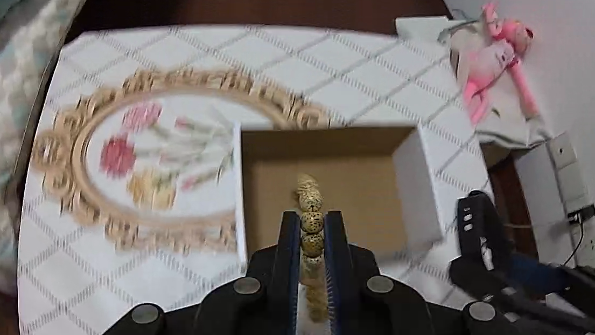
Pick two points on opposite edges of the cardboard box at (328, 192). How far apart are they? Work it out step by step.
Physical size ≈ 18.9 cm
Edge pixels: (239, 195), (434, 190)
Size in pixels = √((434 - 239)² + (195 - 190)²) = 195 px
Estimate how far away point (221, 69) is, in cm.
38.3
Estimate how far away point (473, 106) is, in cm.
78.2
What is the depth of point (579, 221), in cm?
55.2
